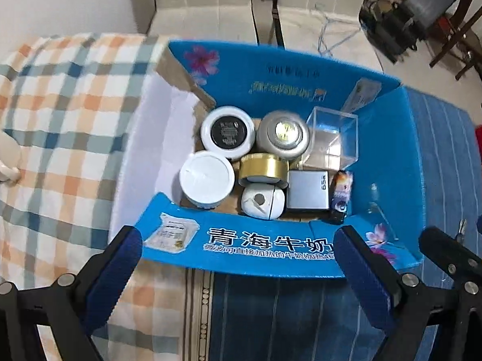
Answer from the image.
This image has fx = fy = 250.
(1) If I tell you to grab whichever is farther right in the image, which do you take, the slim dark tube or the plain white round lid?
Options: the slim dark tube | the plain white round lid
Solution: the slim dark tube
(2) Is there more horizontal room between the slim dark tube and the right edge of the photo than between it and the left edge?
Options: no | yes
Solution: no
